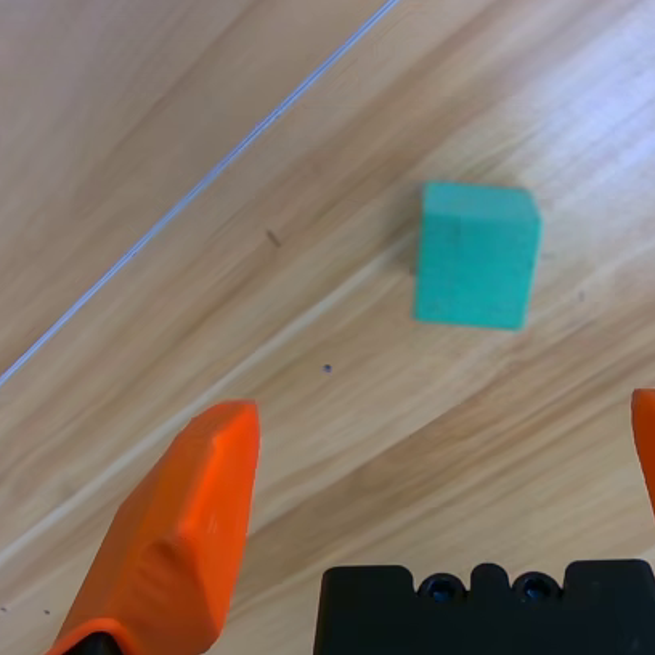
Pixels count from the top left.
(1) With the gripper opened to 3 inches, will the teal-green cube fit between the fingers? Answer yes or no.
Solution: yes
